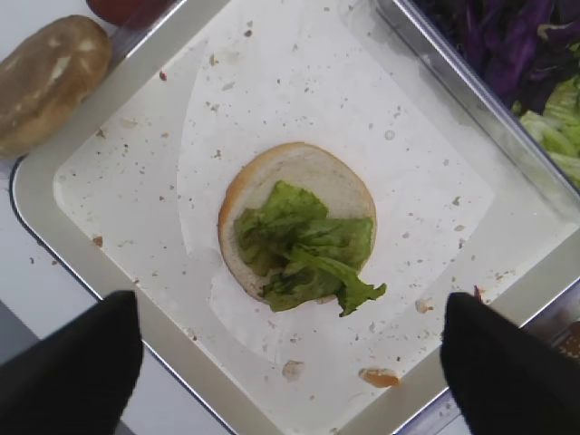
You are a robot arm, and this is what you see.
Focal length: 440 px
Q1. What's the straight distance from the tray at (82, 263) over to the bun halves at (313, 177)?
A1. The segment joining the tray at (82, 263) and the bun halves at (313, 177) has a length of 13.8 cm.

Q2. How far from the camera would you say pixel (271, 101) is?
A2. The camera's distance to pixel (271, 101) comes out to 25.5 cm.

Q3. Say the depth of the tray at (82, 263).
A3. The estimated depth of the tray at (82, 263) from the camera is 25.0 cm.

